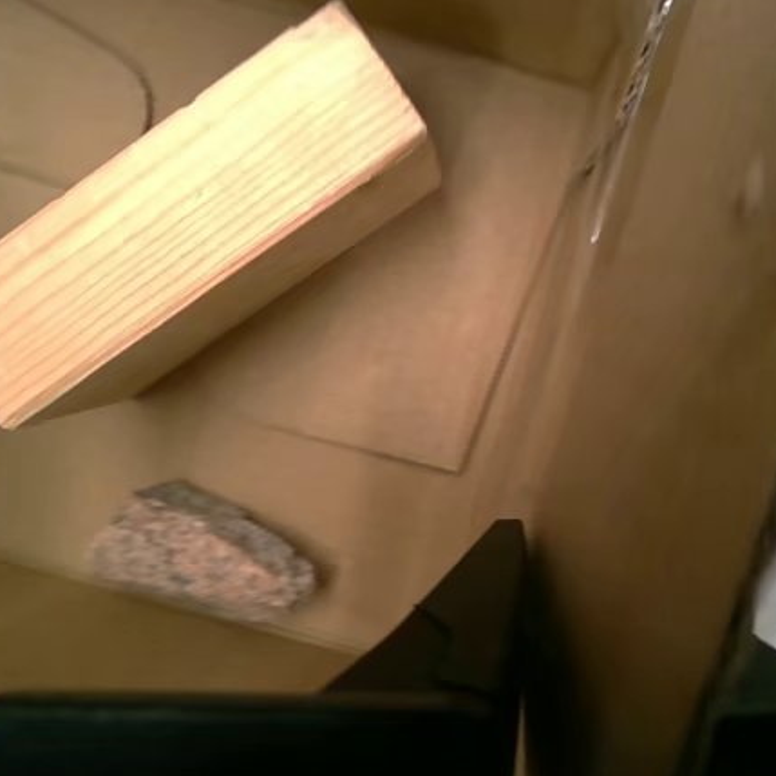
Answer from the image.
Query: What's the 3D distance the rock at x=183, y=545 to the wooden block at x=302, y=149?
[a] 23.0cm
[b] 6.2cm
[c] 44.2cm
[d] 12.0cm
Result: [d] 12.0cm
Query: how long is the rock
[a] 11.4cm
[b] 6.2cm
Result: [b] 6.2cm
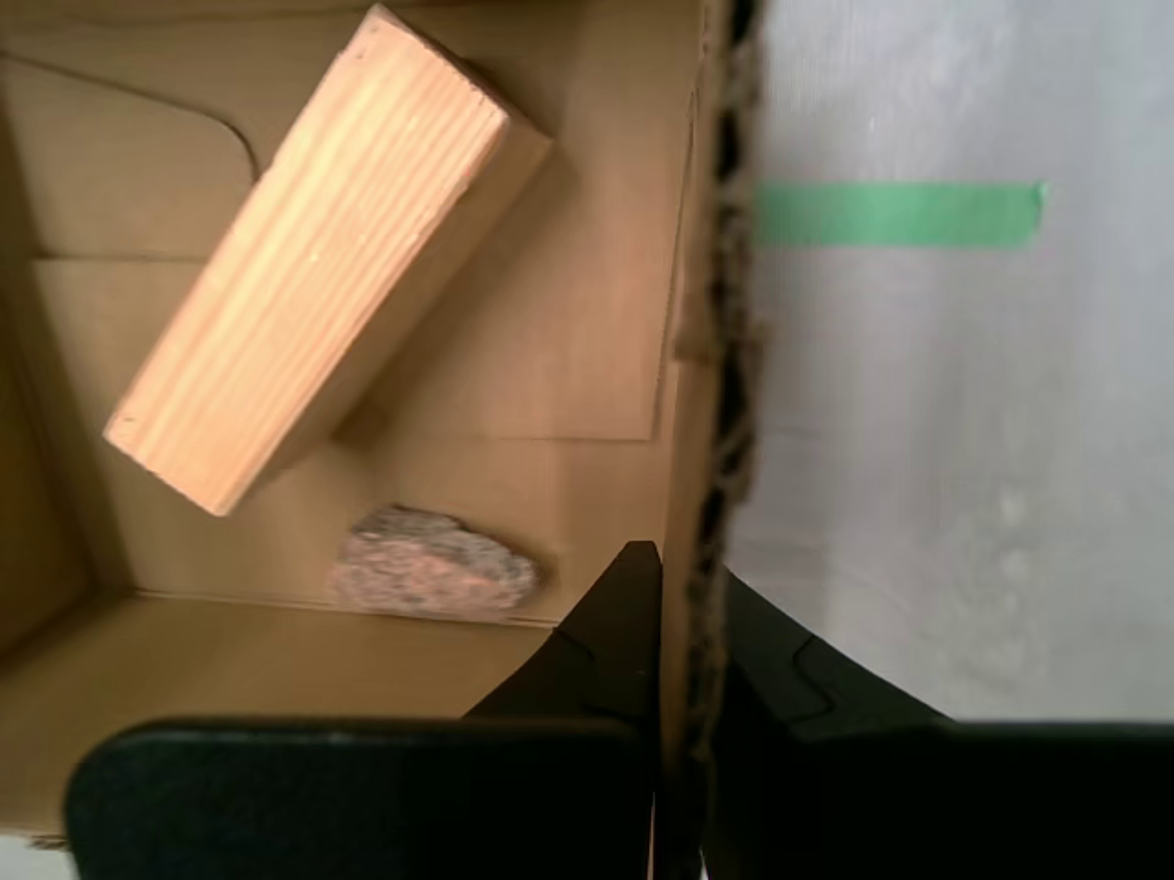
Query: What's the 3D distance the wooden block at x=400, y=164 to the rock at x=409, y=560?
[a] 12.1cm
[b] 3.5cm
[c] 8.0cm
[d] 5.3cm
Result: [a] 12.1cm
